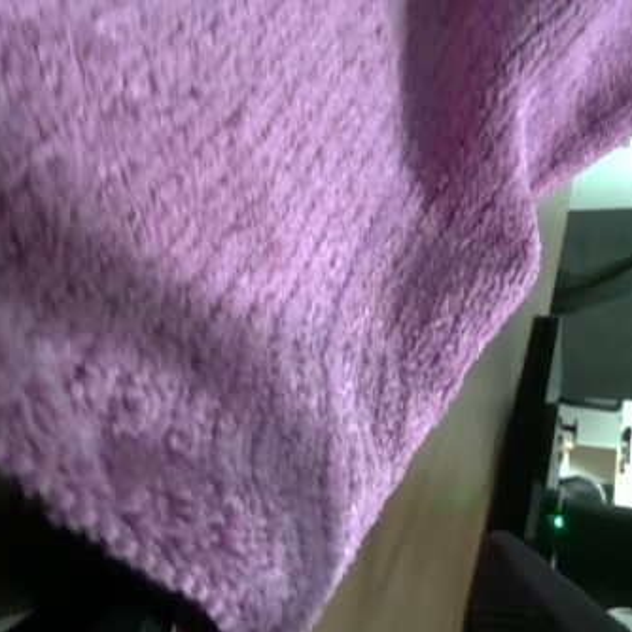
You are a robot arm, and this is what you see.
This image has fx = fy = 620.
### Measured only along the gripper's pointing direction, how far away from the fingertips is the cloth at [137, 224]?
0.7in

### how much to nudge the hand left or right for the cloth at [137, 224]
1.0in to the left

